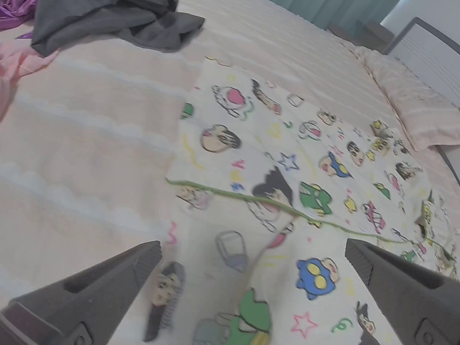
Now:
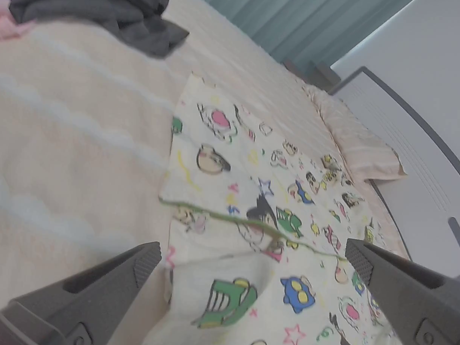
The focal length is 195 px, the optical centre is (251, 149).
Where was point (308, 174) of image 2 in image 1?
[350, 144]
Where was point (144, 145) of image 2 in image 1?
[154, 133]
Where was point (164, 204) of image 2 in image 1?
[170, 183]
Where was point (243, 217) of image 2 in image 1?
[248, 194]
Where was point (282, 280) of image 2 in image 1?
[298, 262]
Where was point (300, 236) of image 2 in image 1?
[327, 214]
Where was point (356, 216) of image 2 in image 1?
[411, 189]
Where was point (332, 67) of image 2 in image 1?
[382, 23]
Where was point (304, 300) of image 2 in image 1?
[321, 286]
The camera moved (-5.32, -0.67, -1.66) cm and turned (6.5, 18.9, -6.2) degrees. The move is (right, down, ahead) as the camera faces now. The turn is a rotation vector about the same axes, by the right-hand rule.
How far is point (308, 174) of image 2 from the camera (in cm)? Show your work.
Same point in image 1: (350, 144)
Lens distortion: too large to triangulate
Depth: about 37.4 cm
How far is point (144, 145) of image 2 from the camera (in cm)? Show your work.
Same point in image 1: (154, 133)
Lens distortion: too large to triangulate
Depth: about 15.6 cm
